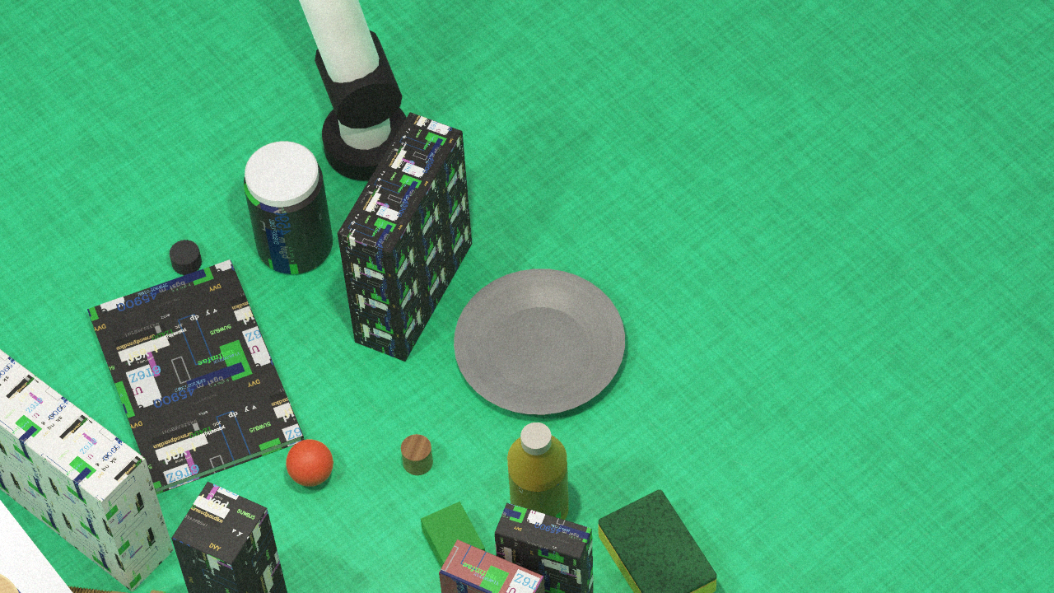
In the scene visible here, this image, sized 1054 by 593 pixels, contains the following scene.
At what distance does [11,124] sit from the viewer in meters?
3.02

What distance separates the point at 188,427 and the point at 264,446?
0.09 metres

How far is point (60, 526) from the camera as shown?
270.6cm

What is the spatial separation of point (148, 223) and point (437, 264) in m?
0.35

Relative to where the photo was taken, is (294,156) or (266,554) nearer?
(266,554)

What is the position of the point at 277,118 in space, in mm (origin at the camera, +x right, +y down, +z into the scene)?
(-284, -203, 3016)

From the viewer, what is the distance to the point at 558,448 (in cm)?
263.8

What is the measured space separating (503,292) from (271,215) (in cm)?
26.5

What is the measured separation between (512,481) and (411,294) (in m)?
0.24

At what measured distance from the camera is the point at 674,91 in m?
3.02

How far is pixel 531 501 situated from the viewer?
2664 millimetres

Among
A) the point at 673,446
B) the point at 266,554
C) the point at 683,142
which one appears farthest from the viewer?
the point at 683,142

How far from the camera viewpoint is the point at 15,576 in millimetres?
1927

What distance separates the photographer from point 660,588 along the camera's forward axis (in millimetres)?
2644

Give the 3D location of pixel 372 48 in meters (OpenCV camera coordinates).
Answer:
(-0.164, -0.264, 2.826)

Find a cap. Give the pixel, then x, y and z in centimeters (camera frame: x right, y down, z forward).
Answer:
(185, 257), at (-37.2, -4.3, 289.1)

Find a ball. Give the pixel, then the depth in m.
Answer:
(310,463), 2.720 m

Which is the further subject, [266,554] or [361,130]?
[361,130]

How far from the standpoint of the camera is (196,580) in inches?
101.14
